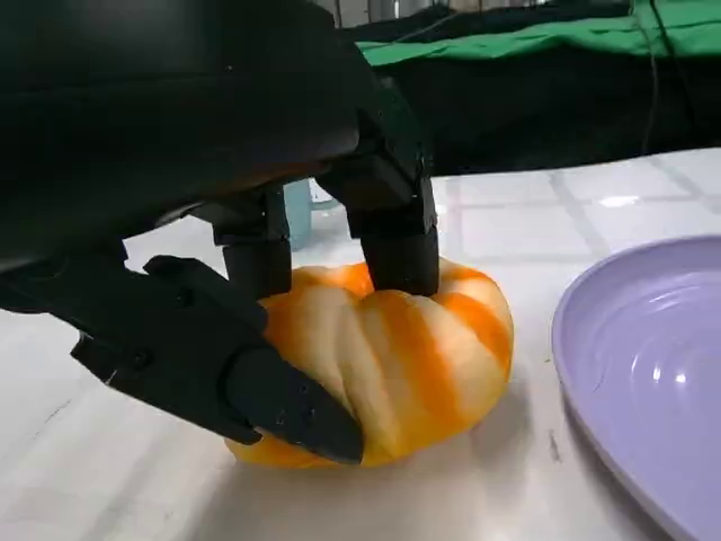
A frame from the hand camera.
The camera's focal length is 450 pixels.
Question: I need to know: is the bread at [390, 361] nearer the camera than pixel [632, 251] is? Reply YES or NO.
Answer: YES.

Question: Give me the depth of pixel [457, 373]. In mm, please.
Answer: 132 mm.

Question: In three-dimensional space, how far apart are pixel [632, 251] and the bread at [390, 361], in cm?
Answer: 15 cm.

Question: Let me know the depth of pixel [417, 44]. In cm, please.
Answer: 64 cm.

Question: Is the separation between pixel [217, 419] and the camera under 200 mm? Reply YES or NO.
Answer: YES.

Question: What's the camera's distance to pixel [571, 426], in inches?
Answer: 6 in.

